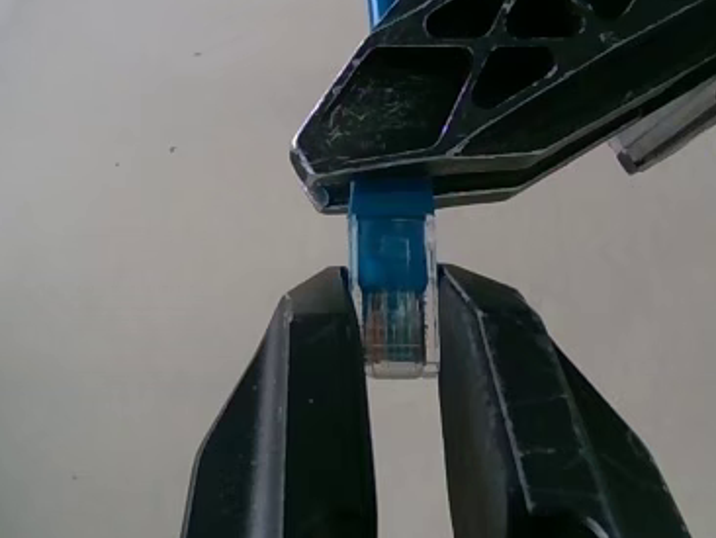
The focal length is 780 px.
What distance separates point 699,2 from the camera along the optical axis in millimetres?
96

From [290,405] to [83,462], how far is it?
0.11 meters

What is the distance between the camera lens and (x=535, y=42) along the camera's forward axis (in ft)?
0.31

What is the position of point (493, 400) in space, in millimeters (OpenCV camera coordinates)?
(12, 12, 69)

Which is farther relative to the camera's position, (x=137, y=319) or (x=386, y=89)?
(x=137, y=319)

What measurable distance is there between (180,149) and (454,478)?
18.2cm

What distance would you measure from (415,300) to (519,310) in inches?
0.62

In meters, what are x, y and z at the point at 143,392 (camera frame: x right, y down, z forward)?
(-0.049, 0.028, 0.177)

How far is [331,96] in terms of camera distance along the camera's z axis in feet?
0.32

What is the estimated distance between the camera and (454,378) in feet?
0.28

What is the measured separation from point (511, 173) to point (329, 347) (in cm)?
3.8

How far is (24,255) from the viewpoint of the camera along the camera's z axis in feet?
0.69

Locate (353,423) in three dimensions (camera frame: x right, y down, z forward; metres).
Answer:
(0.000, 0.013, 0.067)

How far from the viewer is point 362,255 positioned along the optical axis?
3.70 inches

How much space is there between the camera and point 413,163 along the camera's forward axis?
9.5 centimetres

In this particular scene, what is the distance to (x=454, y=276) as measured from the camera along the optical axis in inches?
3.55

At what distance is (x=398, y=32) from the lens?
0.10 meters

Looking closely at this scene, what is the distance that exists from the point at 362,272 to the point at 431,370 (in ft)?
0.05
